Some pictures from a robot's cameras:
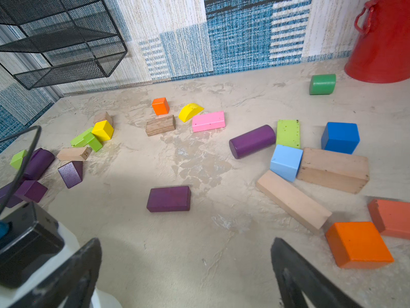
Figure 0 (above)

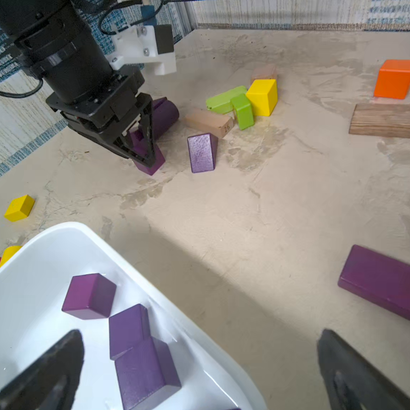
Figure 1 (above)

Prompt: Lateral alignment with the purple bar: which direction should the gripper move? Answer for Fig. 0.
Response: left

